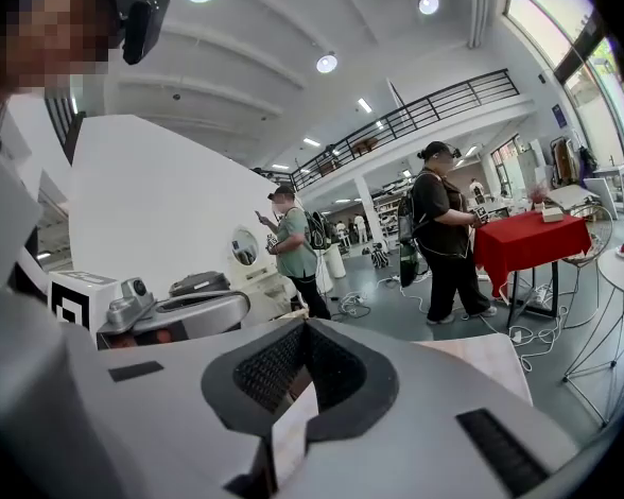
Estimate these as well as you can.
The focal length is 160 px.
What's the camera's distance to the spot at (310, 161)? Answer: 519.8 centimetres
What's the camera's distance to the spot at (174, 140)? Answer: 167.1 centimetres
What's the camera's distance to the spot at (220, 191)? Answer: 219.0 centimetres
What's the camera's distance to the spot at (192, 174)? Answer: 186.9 centimetres
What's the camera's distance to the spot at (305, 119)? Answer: 485.2 centimetres
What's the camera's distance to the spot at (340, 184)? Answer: 461.2 centimetres
